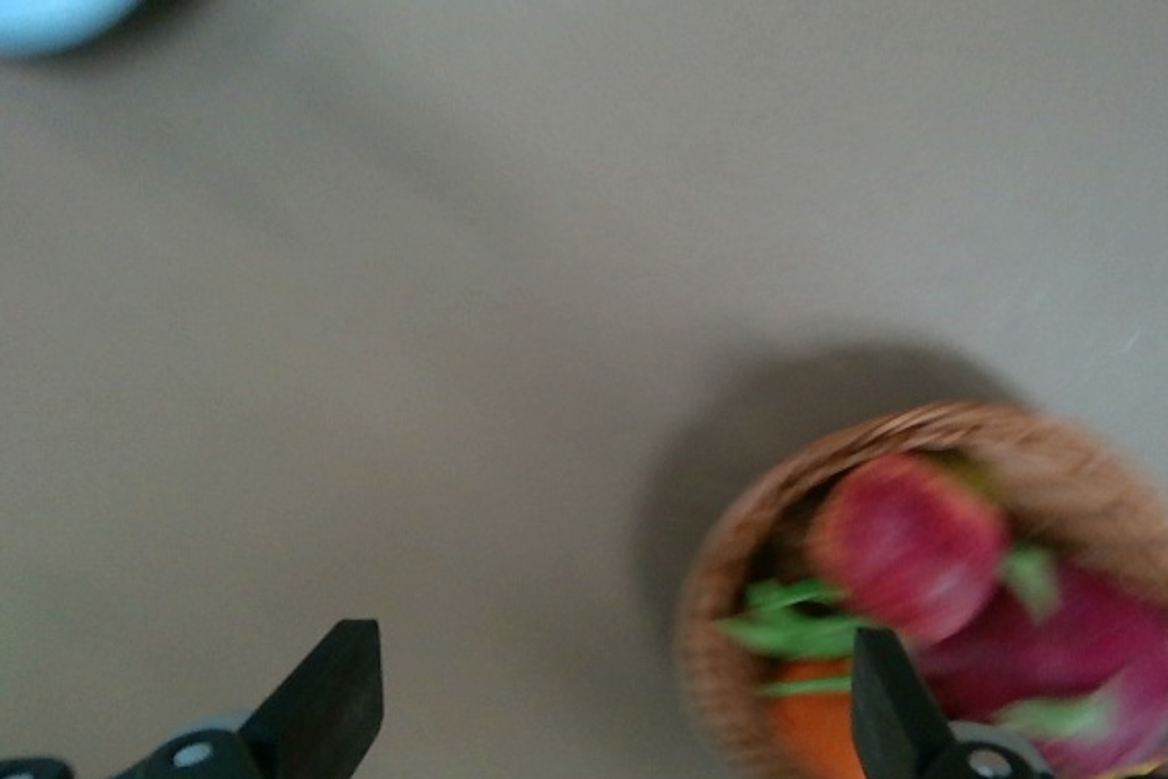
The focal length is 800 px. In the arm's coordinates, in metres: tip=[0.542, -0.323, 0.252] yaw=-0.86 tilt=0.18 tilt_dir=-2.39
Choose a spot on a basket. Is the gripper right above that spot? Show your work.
Basket: pixel (1082, 501)
Where the gripper would land: (643, 358)
Gap right in the picture: about 0.201 m
Gap up in the picture: about -0.056 m
Picture right, in the arm's axes = (cos(yaw), sin(yaw)) = (cos(-0.86), sin(-0.86)) = (0.652, -0.758)
Picture up, in the arm's axes = (-sin(yaw), cos(yaw)) = (0.758, 0.652)
Move = gap right * picture right + gap up * picture up = 0.201 * (0.652, -0.758) + (-0.056) * (0.758, 0.652) = (0.089, -0.189) m
New position = tip + move = (0.542, -0.323) + (0.089, -0.189) = (0.631, -0.512) m
Distance to move = sqrt(0.089^2 + (-0.189)^2) = 0.209 m
Lined up (within 0.02 m)? 0.209 >= 0.02, so no
